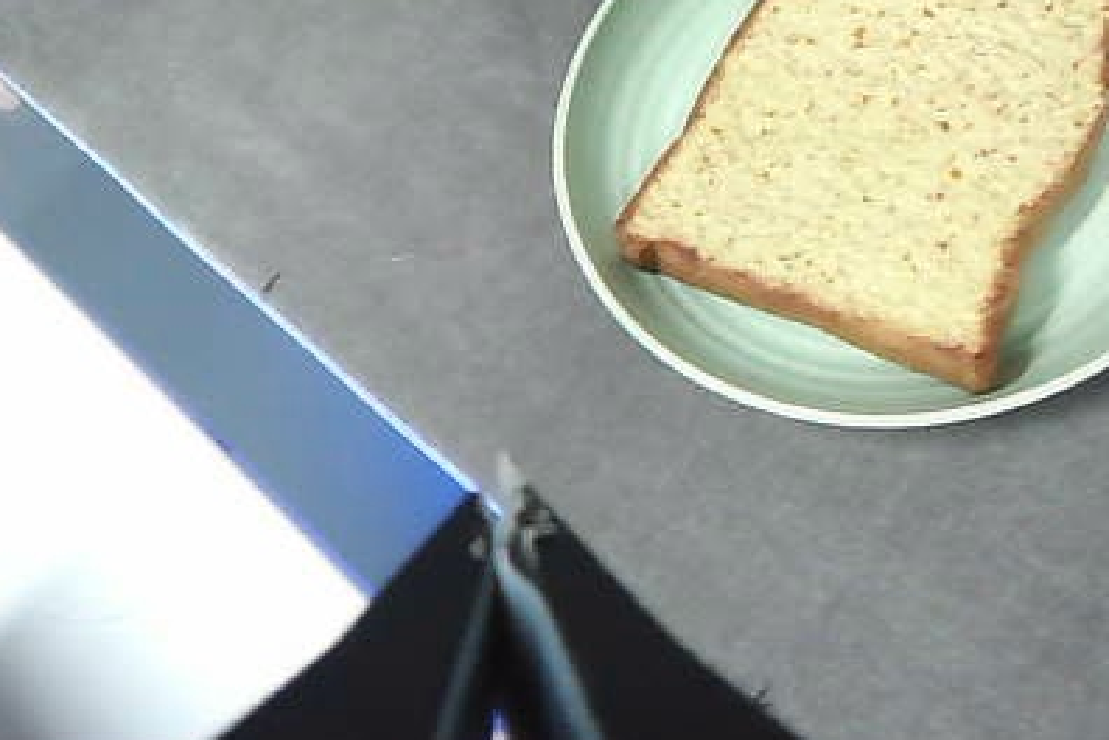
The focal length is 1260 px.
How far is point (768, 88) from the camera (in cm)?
38.7
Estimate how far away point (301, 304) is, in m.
0.440
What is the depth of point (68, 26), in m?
0.537
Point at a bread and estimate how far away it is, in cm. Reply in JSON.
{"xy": [903, 107], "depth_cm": 36.7}
